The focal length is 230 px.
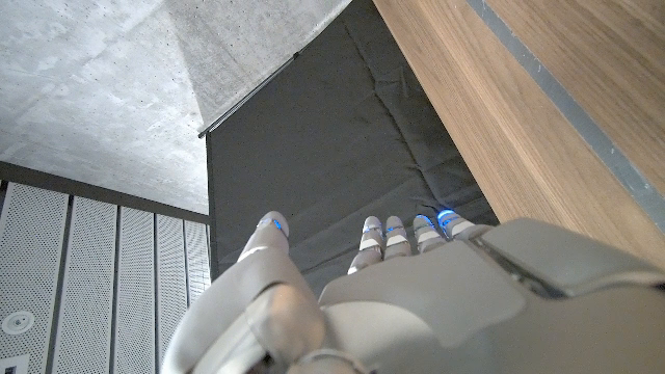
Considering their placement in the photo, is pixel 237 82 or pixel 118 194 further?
pixel 118 194

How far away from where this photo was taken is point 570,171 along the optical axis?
223 millimetres

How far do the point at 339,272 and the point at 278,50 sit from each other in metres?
0.82

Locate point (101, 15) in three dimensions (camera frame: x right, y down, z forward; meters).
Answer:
(-0.700, -0.508, 0.694)

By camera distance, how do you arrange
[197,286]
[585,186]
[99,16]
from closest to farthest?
[585,186], [99,16], [197,286]

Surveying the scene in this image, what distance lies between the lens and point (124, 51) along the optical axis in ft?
2.57

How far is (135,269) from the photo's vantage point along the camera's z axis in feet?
4.16

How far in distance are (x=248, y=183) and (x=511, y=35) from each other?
820mm

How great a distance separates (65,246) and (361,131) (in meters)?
1.40

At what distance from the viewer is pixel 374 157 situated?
646 mm

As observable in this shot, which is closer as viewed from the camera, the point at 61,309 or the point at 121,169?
the point at 61,309

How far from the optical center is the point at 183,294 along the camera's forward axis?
1.46m

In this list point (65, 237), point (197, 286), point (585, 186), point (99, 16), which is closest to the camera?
point (585, 186)

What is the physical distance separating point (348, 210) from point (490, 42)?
45.4cm

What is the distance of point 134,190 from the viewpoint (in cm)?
136.2

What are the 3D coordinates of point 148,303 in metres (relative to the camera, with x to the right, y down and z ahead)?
(-1.018, 0.531, 1.263)

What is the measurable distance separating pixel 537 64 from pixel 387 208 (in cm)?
41.2

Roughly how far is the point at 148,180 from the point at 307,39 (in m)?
1.15

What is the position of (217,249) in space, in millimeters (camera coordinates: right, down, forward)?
(-429, 174, 851)

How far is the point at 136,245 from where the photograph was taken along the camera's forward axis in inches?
52.02

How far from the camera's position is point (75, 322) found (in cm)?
98.4

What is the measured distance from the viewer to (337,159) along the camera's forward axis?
70.6cm

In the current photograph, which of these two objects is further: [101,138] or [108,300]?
[108,300]
